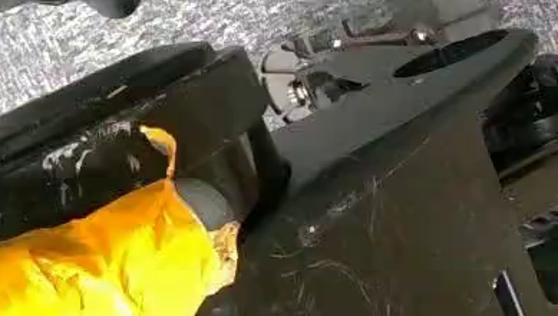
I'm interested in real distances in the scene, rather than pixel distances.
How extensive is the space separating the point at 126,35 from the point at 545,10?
340 mm

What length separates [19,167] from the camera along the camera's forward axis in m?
0.103

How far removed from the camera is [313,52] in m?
0.495

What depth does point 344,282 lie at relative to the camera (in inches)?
5.30

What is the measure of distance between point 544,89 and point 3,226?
0.577 ft

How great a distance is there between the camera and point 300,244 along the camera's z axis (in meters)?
0.128

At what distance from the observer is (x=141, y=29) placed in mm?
540

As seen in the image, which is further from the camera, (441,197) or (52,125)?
(441,197)

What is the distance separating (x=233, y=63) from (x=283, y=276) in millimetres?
46

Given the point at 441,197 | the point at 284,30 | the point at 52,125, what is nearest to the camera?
the point at 52,125

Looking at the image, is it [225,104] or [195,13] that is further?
[195,13]

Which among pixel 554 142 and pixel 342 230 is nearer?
pixel 342 230

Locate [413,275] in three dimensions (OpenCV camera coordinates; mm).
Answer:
(31, 27, 149)

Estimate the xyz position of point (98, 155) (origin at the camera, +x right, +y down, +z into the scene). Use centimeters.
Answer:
(-3.2, 0.0, 10.7)

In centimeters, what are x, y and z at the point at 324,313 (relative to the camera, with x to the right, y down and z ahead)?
(0.9, 3.2, 13.0)

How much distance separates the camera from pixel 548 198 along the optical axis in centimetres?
18.9

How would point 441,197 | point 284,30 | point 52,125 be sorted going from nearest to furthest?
point 52,125 < point 441,197 < point 284,30

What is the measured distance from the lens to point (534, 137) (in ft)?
0.668

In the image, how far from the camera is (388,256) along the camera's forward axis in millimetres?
144

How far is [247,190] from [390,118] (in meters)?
0.055

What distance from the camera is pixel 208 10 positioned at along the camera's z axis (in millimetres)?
519

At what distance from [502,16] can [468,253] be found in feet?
1.152

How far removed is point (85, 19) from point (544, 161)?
456 mm
